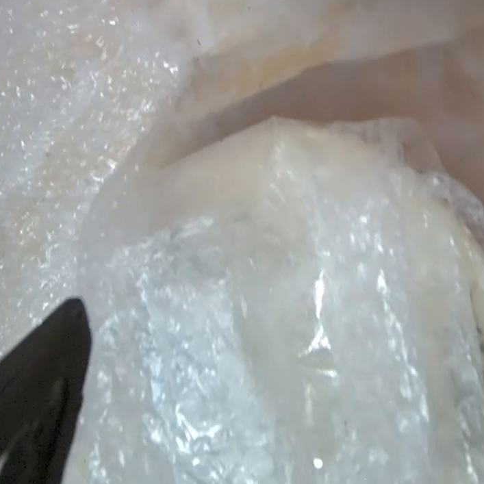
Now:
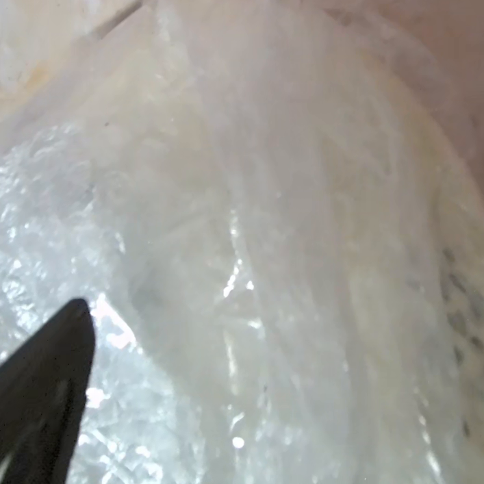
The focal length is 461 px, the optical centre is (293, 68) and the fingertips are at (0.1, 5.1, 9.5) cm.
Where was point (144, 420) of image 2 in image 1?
[248, 445]
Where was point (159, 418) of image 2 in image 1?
[262, 443]
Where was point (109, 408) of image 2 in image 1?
[220, 435]
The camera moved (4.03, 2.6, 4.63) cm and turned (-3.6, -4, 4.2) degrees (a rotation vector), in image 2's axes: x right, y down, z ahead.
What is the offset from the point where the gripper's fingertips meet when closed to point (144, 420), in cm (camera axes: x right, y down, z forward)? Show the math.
Same point in image 1: (248, 445)
Lens distortion: small
With the camera's turn undone = (248, 445) rotated by (3.6, 4, -4.2) degrees = (307, 399)
Shift in x = 307 − 144 = 163 px
Pixels from centre = 307 − 293 = 14 px
Depth = (focal length × move right − pixels from centre × move ahead) ÷ shift = (461 × 4.03 − 14 × 4.63) ÷ 163 = (1857.83 − 64.82) ÷ 163 = 1793.01 ÷ 163 = 11.0 cm
Right of the camera ≈ -3.6 cm
Down from the camera ≈ 7.9 cm
From the fingertips = (right, down, depth) − fingertips = (-3.6, 7.9, 11.0) − (0.1, 5.1, 9.5) = (-3.7, 2.8, 1.5) cm
Between the fingers? no
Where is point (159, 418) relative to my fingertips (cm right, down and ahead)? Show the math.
Same point in image 1: (262, 443)
Lens distortion: small
With the camera's turn undone = (262, 443) rotated by (3.6, 4, -4.2) degrees = (320, 397)
Shift in x = 320 − 159 = 161 px
Pixels from centre = 320 − 293 = 27 px
Depth = (focal length × move right − pixels from centre × move ahead) ÷ shift = (461 × 4.03 − 27 × 4.63) ÷ 161 = (1857.83 − 125.01) ÷ 161 = 1732.82 ÷ 161 = 10.8 cm
Right of the camera ≈ -3.2 cm
Down from the camera ≈ 7.7 cm
From the fingertips = (right, down, depth) − fingertips = (-3.2, 7.7, 10.8) − (0.1, 5.1, 9.5) = (-3.3, 2.6, 1.3) cm
Between the fingers? no
